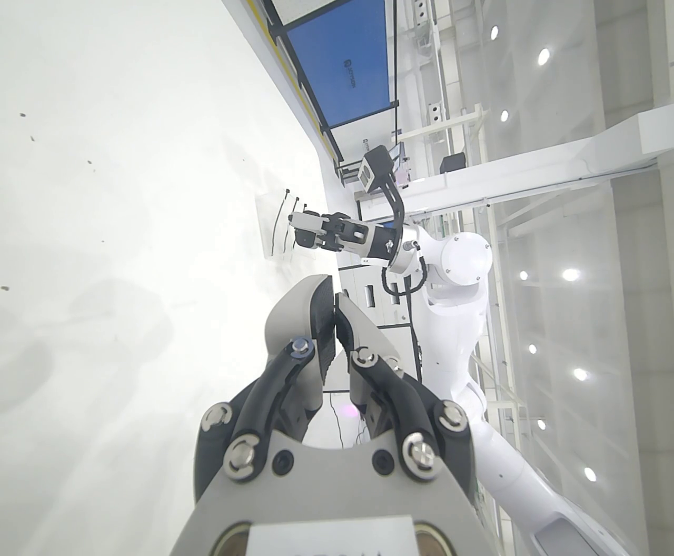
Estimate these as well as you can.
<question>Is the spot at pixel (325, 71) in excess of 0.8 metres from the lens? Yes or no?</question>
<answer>Yes.</answer>
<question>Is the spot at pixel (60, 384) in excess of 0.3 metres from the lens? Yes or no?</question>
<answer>No.</answer>
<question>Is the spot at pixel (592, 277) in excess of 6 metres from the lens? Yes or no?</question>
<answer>No.</answer>
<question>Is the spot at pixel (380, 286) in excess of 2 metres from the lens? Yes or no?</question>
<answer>No.</answer>
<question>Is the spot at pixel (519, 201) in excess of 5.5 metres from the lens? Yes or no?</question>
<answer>No.</answer>
